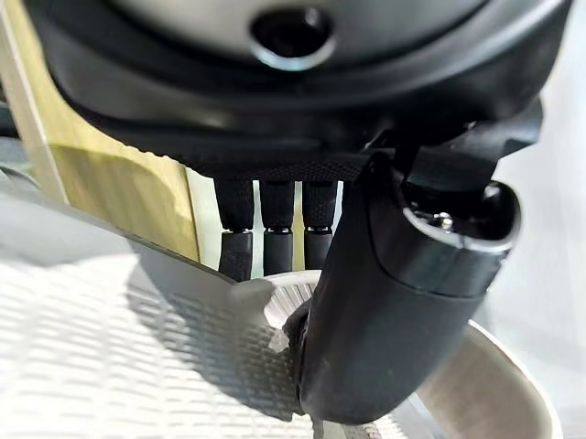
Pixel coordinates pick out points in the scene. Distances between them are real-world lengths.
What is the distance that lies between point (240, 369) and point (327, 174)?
64 millimetres

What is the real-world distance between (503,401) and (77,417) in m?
0.126

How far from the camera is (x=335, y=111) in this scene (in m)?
0.051

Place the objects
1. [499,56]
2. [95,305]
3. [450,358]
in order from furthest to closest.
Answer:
[450,358]
[95,305]
[499,56]

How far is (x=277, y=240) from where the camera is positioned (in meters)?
0.145

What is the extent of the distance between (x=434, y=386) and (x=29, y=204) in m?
0.143

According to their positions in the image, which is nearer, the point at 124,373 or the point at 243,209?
the point at 124,373

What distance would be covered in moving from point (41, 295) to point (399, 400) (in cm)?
9.4

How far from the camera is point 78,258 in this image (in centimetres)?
7.0

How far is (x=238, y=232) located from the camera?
140mm

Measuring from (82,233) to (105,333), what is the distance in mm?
28

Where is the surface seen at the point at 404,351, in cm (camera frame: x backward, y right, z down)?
(-6.8, 2.4, 2.9)

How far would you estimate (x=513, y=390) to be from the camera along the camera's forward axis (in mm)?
98

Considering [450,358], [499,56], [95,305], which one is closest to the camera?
[499,56]

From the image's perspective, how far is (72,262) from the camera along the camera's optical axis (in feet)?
0.227

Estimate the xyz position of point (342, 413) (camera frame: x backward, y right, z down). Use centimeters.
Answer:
(-8.5, 1.1, 5.5)

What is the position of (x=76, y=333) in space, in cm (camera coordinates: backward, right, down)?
(-6.1, -5.1, 2.2)

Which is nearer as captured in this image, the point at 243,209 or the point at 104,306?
the point at 104,306

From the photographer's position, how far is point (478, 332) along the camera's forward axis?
0.100 m

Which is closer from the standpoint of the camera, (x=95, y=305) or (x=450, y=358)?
(x=95, y=305)

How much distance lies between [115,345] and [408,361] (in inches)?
2.78

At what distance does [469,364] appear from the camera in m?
0.102

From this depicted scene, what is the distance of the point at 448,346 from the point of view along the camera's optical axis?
6.8 cm
